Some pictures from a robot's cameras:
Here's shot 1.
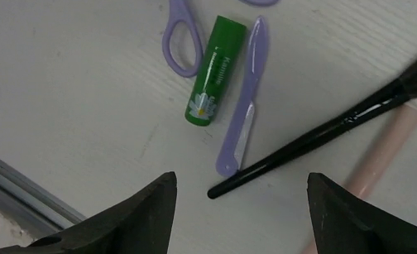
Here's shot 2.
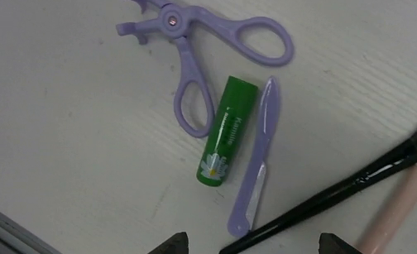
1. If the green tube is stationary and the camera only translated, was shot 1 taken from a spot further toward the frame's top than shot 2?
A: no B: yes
A: no
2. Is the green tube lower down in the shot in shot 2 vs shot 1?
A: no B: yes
B: yes
